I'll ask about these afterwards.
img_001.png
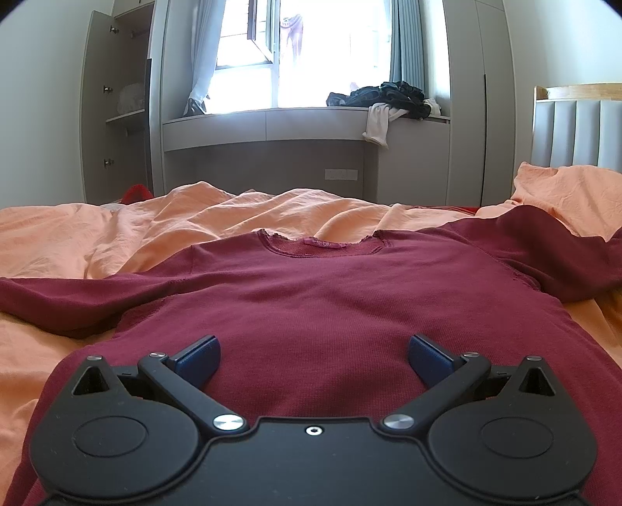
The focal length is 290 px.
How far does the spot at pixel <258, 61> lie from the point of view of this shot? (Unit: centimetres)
192.4cm
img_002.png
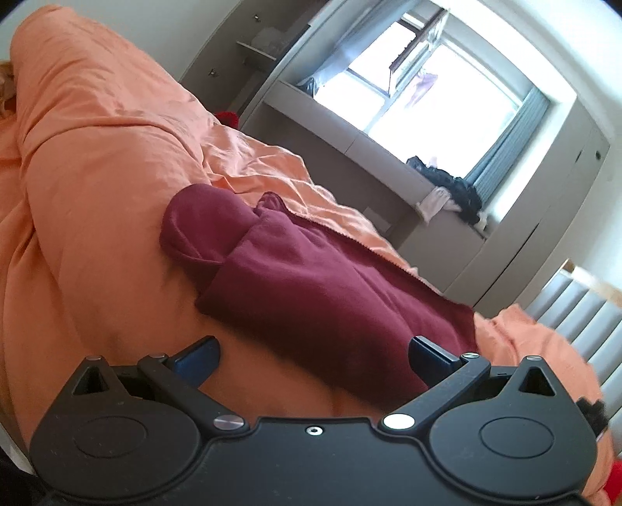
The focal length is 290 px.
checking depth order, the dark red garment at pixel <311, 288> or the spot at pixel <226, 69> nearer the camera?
The dark red garment at pixel <311, 288>
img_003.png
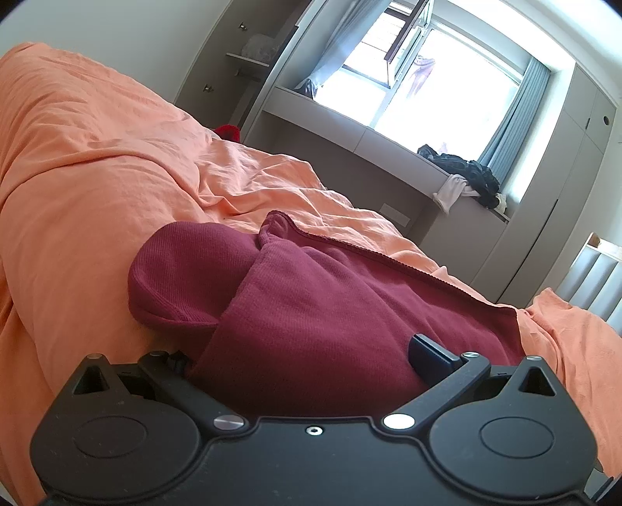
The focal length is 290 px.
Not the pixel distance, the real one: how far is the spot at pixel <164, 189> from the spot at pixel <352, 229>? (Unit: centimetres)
39.7cm
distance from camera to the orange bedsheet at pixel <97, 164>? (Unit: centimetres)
18.0cm
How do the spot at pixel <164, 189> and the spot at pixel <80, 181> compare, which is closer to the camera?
The spot at pixel <80, 181>
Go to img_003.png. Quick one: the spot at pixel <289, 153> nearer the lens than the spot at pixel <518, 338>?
Nope
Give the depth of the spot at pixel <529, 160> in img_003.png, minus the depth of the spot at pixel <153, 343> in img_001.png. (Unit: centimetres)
145.9cm
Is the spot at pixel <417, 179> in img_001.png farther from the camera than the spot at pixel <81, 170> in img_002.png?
Yep
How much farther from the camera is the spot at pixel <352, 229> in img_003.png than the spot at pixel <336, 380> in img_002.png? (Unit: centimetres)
39.0cm
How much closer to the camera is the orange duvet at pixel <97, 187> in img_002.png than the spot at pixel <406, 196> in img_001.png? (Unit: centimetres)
154.7cm
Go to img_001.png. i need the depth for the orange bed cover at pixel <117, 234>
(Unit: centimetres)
48.6cm
